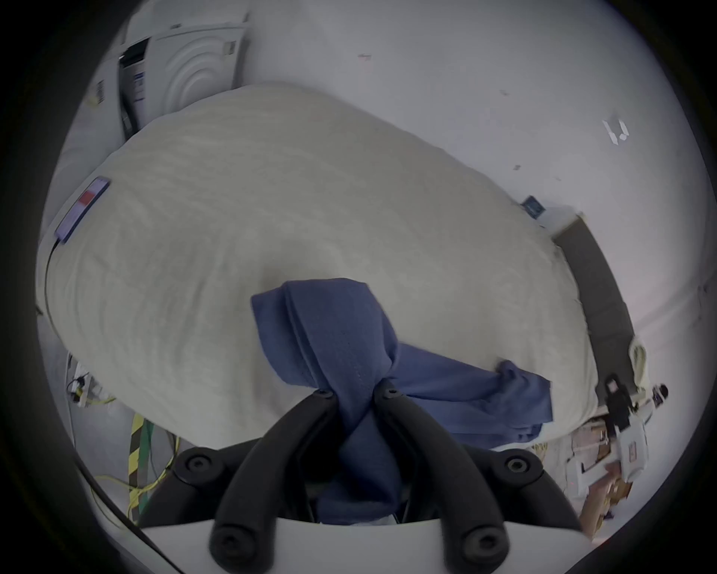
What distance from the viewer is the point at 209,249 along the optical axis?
0.241 metres

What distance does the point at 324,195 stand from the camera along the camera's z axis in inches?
14.23

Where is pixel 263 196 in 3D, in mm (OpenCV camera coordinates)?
(-161, -154, 311)

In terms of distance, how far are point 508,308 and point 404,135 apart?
30.74 inches

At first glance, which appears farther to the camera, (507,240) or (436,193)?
(507,240)

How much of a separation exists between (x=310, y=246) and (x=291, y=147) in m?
0.285

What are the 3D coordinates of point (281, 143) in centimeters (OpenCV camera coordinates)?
(-17.9, -33.2, 39.1)

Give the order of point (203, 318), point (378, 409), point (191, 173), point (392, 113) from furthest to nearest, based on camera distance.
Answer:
point (392, 113), point (191, 173), point (203, 318), point (378, 409)

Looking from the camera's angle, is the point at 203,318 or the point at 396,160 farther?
the point at 396,160

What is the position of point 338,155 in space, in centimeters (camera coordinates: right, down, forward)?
(-4.9, -32.0, 44.6)

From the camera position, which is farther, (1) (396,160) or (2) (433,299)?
(1) (396,160)

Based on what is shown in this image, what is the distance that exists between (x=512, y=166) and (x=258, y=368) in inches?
55.25

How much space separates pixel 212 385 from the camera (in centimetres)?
18.2

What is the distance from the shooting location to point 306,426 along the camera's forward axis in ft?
0.218

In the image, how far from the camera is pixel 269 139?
0.384m

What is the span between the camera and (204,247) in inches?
9.42

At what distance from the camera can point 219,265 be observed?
0.785 feet

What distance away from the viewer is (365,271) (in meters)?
0.323

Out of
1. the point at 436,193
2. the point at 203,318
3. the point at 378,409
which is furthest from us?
the point at 436,193

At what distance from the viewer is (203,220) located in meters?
0.253

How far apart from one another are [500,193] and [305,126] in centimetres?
99.8

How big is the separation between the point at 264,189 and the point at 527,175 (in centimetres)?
135.5

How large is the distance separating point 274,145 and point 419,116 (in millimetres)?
828
